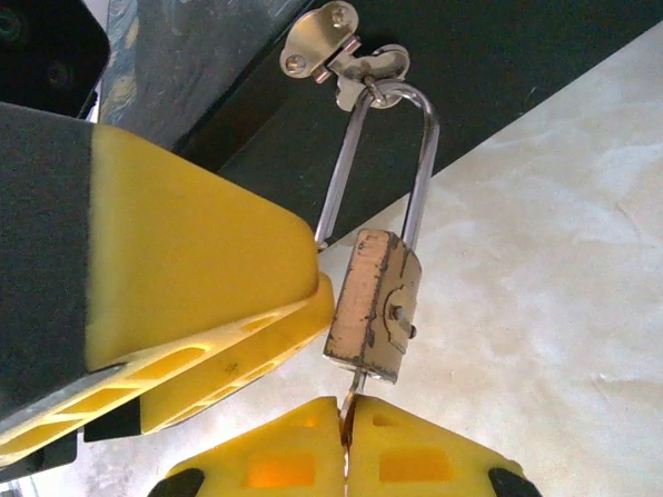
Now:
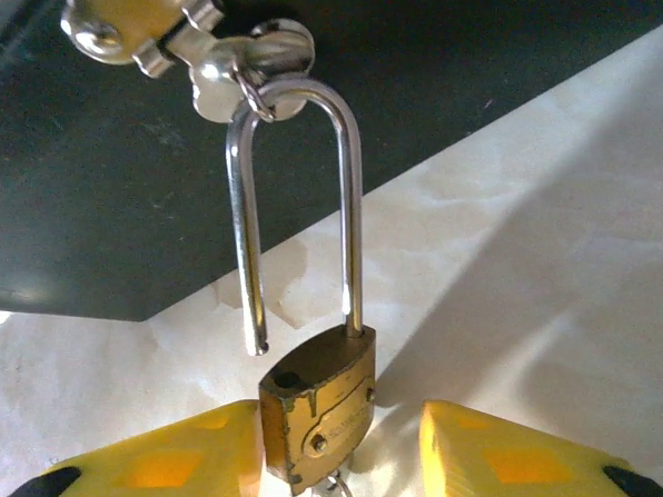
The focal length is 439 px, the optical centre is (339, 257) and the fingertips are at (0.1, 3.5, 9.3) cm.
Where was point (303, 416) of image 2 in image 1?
[396, 267]
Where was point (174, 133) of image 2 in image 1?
[321, 121]
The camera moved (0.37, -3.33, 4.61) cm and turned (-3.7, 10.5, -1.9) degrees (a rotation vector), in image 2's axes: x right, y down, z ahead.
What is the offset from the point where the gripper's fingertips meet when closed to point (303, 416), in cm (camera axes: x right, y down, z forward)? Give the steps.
In image 1: (396, 267)
Lens distortion: small
Without the rotation = (396, 267) rotated by (3.7, -10.5, 1.9) degrees = (315, 239)
Parallax in y = 239 - 416 = -177 px
Pixels from centre = 239 - 257 = -18 px
Depth = (focal length × move down - pixels from centre × move ahead) / parallax = (439 × (-3.33) - (-18) × 4.61) / (-177) = (-1461.87 - (-82.98)) / (-177) = -1378.89 / (-177) = 7.8 cm
Right of the camera = (x - centre x) × depth / focal length = (303 - 339) × 7.8 / 439 = -0.6 cm
Down from the camera = (y - centre y) × depth / focal length = (416 - 257) × 7.8 / 439 = 2.8 cm
From the fingertips = (right, down, depth) - fingertips = (-0.6, 2.8, 7.8) - (0.1, 3.5, 9.3) = (-0.7, -0.7, -1.5) cm
Between the fingers? maybe
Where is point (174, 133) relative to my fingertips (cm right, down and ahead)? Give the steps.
In image 1: (321, 121)
Lens distortion: small
Without the rotation = (321, 121) rotated by (3.7, -10.5, 1.9) degrees = (243, 84)
Parallax in x = 243 - 174 = 69 px
Pixels from centre = 243 - 339 = -96 px
Depth = (focal length × move right - pixels from centre × move ahead) / parallax = (439 × 0.37 - (-96) × 4.61) / 69 = (162.43 - (-442.56)) / 69 = 604.99 / 69 = 8.8 cm
Right of the camera = (x - centre x) × depth / focal length = (174 - 339) × 8.8 / 439 = -3.3 cm
Down from the camera = (y - centre y) × depth / focal length = (133 - 257) × 8.8 / 439 = -2.5 cm
From the fingertips = (right, down, depth) - fingertips = (-3.3, -2.5, 8.8) - (0.1, 3.5, 9.3) = (-3.4, -6.0, -0.5) cm
Between the fingers? no
